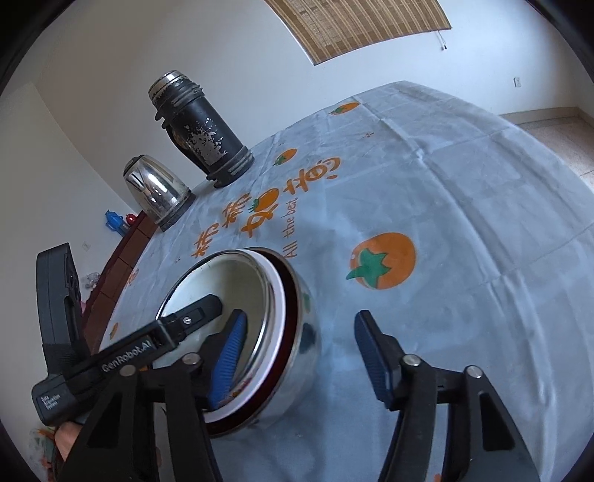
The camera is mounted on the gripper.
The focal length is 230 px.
Prompt: Give the 3D distance separating the point at column 280, row 74 and the point at column 429, row 403.
Response: Looks like 181.9cm.

Prompt: Judge whether the point at column 410, row 199 lies more than 9cm away from the camera.
Response: yes

Prompt: What's nearer the camera in this picture, the point at column 379, row 435 or the point at column 429, row 403?
Response: The point at column 429, row 403 is in front.

Prompt: Is the point at column 258, row 252 nearer than 20cm to the camera or not?
Response: yes

Prompt: How far would I have to move to get from the point at column 410, row 199 to the point at column 211, row 227 in a straight line?
Response: Around 33.3cm.

Prompt: When you look at this picture and think about how far things are from the camera, which would you say is nearer, the point at column 211, row 227 or the point at column 280, row 74?
Response: The point at column 211, row 227 sits closer.

Prompt: What's the distance to the point at column 136, row 236 from the camera position?
Response: Maybe 191.9cm.

Prompt: I need the actual distance from the point at column 136, row 236 to the point at column 258, row 252, not the on-screen one.
Response: About 243.7cm.

